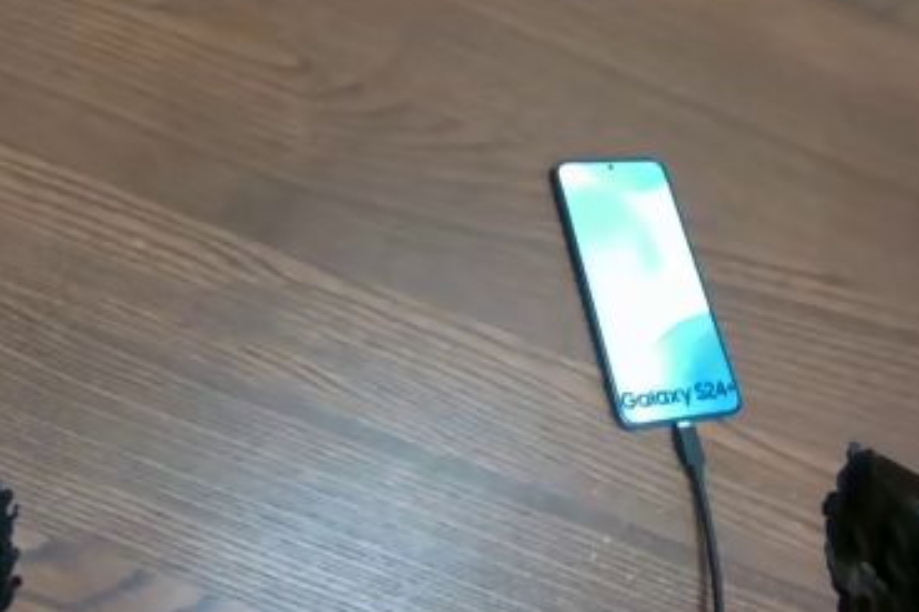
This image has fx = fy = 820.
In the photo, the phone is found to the right of the gripper.
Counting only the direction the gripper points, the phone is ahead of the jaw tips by 0.306 m.
